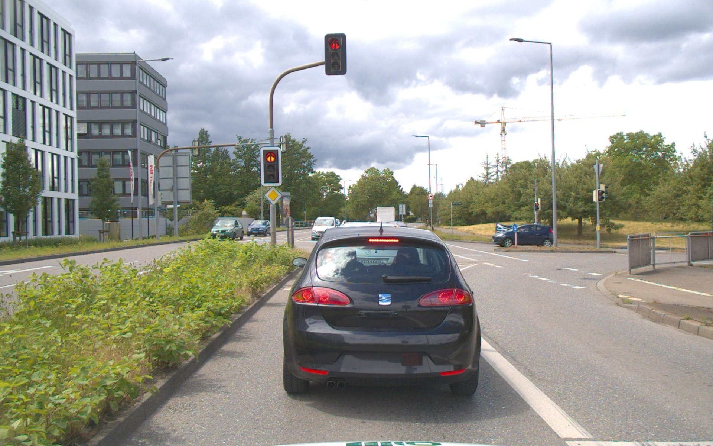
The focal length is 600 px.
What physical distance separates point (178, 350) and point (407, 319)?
6.82ft

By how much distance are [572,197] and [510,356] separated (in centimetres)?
3968

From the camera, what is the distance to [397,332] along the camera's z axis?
454cm

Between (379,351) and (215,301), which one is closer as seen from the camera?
(379,351)

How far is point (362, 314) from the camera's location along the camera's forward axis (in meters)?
4.78

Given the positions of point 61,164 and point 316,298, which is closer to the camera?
point 316,298

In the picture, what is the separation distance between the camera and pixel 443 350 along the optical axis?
4.67 m

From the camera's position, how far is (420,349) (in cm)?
464

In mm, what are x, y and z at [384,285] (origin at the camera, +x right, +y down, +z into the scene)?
(178, 496, 4747)

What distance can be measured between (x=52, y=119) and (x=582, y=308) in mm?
49844

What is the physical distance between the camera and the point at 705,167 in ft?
159

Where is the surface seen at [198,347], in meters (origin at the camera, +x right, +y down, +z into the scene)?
(-1.52, 1.12, 5.53)

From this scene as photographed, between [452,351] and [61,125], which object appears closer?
[452,351]

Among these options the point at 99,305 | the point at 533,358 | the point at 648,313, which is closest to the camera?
the point at 533,358

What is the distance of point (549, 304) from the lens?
36.7ft

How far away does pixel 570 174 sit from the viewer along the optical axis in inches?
1928

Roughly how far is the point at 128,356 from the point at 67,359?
590 mm

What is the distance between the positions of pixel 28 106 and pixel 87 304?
45442mm

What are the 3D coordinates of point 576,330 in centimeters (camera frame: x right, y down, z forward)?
(309, 153, 862)

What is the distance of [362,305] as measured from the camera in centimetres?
478

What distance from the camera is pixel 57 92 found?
2011 inches

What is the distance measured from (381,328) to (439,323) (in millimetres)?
462

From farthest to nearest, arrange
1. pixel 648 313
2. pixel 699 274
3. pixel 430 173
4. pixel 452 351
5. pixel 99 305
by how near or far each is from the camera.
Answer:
1. pixel 430 173
2. pixel 699 274
3. pixel 648 313
4. pixel 99 305
5. pixel 452 351
